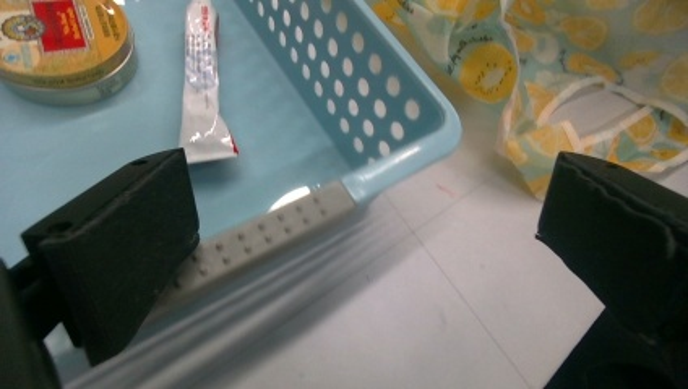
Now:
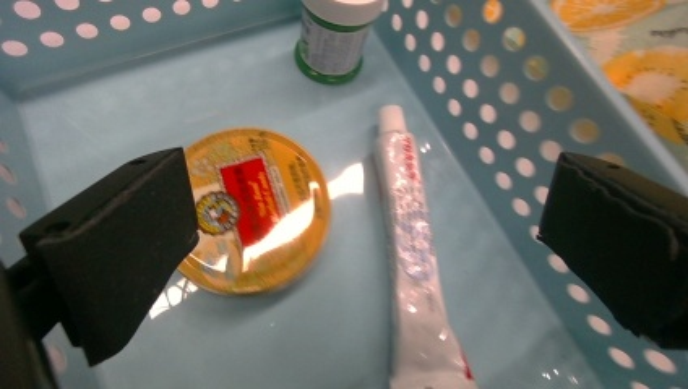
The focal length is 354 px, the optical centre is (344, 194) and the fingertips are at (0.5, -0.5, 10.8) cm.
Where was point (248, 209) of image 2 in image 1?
[53, 28]
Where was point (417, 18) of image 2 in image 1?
out of view
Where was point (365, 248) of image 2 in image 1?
[172, 87]
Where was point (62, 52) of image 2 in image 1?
out of view
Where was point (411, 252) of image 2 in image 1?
[196, 72]
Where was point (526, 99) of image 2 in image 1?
out of view
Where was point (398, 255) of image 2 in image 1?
[185, 74]
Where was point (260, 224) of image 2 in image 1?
[63, 38]
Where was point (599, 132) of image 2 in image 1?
out of view
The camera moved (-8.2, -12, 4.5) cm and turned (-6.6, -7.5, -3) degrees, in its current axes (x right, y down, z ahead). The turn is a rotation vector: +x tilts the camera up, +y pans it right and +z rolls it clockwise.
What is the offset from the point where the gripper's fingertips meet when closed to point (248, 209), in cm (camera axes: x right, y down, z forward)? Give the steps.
Same point in image 1: (53, 28)
Lens distortion: small
Corrected for the turn = (53, 28) rotated by (6.6, 7.5, 3) degrees = (118, -20)
Parallax in y = -20 - 209 = -229 px
Pixels from centre = -20 - 194 = -214 px
Depth = (focal length · move down - pixels from centre · move ahead) / parallax = (354 · (-12) - (-214) · 4.5) / (-229) = (-4248 - (-963)) / (-229) = -3285 / (-229) = 14.3 cm
Right of the camera = (x - centre x) · depth / focal length = (248 - 344) · 14.3 / 354 = -3.9 cm
Down from the camera = (y - centre y) · depth / focal length = (209 - 194) · 14.3 / 354 = 0.6 cm
From the fingertips = (right, down, depth) - fingertips = (-3.9, 0.6, 14.3) - (0.5, -0.5, 10.8) = (-4.4, 1.1, 3.5) cm
Is that point where the fingertips would close? no
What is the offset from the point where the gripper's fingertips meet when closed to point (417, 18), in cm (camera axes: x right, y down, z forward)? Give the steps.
Same point in image 1: out of view, so can't triangulate
Depth by eye ≈ 17.9 cm
Right of the camera = (x - centre x) · depth / focal length = (417 - 344) · 17.9 / 354 = 3.7 cm
Down from the camera = (y - centre y) · depth / focal length = (18 - 194) · 17.9 / 354 = -8.9 cm
From the fingertips = (right, down, depth) - fingertips = (3.7, -8.9, 17.9) - (0.5, -0.5, 10.8) = (3.2, -8.4, 7.1) cm
Is that point where the fingertips would close? no
